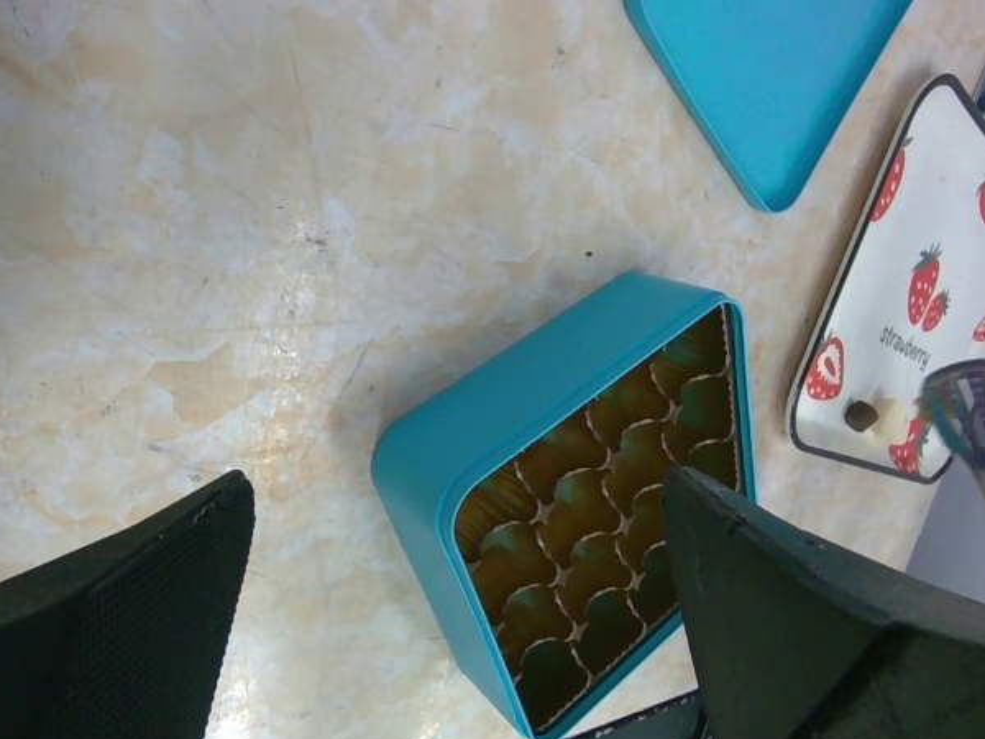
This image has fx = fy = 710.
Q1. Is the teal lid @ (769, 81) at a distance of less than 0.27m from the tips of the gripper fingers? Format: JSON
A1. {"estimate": false}

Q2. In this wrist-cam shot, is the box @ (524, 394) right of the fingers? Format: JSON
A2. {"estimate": true}

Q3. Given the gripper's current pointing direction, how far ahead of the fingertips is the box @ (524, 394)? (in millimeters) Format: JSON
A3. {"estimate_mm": 110}

